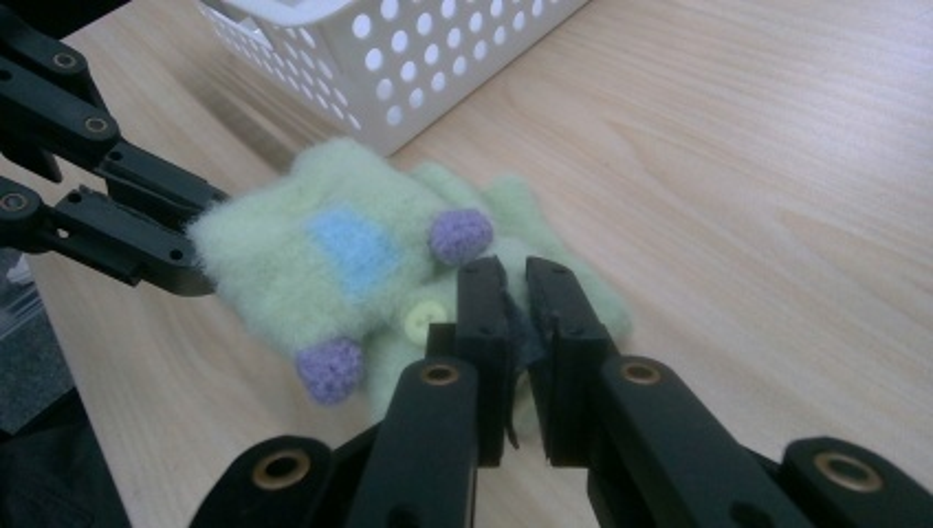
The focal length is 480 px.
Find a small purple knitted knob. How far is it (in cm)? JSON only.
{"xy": [460, 227], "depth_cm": 9.6}
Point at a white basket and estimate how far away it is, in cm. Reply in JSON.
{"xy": [379, 60], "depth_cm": 20.9}
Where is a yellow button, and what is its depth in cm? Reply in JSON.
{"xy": [430, 313], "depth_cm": 9.3}
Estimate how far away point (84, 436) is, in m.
0.317
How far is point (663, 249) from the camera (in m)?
0.191
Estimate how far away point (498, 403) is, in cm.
7.4
